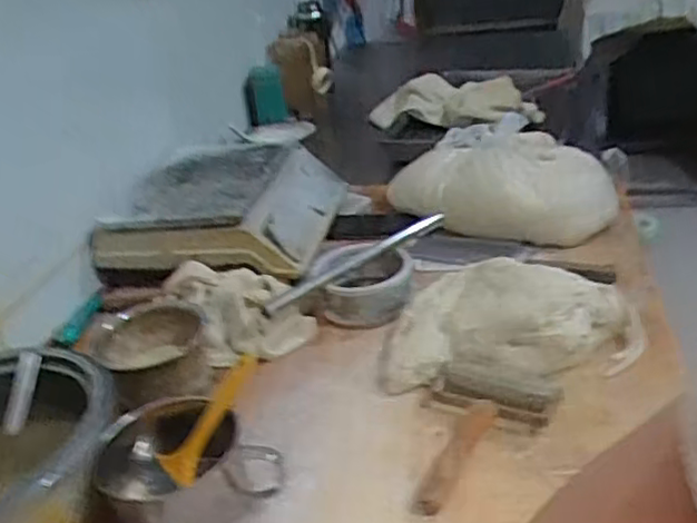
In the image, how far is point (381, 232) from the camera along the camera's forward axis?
112.9cm

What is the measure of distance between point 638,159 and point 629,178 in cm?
14.9

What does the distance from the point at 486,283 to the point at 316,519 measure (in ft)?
1.079

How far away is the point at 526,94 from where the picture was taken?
149.3 centimetres

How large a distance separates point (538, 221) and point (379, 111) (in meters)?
0.547

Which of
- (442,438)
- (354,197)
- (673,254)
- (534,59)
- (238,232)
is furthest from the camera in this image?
(534,59)

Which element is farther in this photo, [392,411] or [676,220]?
[676,220]

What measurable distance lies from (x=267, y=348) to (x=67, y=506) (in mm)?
326

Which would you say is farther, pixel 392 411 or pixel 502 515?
pixel 392 411

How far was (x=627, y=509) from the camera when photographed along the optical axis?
0.997 ft

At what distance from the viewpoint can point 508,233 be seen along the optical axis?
105.6 centimetres

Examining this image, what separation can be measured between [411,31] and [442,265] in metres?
1.174

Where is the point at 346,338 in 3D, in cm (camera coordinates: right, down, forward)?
(-0.2, 9.9, 94.6)

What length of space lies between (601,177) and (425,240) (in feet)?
0.911

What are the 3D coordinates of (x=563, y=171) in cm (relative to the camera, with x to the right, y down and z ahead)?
(30.8, -12.8, 105.6)

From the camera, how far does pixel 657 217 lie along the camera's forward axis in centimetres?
179.6

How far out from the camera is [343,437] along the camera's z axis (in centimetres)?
77.7

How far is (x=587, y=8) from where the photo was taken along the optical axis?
2.031 meters

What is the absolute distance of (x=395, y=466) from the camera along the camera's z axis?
747mm

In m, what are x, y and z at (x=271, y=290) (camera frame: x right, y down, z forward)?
(-0.098, 0.037, 0.931)

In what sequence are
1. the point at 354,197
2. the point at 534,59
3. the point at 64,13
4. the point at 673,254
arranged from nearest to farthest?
the point at 354,197 → the point at 64,13 → the point at 673,254 → the point at 534,59

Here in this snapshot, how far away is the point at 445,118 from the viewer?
1.448 m

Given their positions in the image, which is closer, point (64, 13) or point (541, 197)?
point (541, 197)
